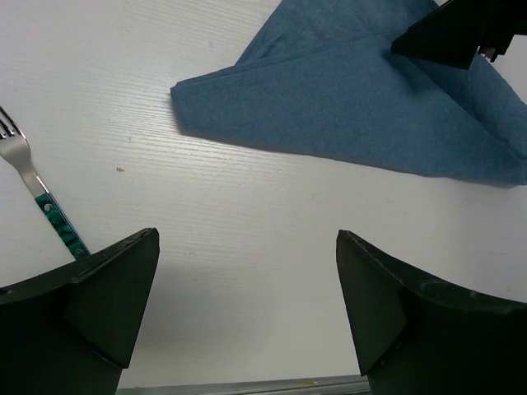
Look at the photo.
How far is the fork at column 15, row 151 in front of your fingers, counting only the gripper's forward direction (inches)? 4.9 inches.
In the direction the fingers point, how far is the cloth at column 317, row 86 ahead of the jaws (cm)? 24.0 centimeters.
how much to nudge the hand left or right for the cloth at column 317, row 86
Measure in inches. Right 2.7 inches.
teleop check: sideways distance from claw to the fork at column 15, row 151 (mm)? Left 205 millimeters.
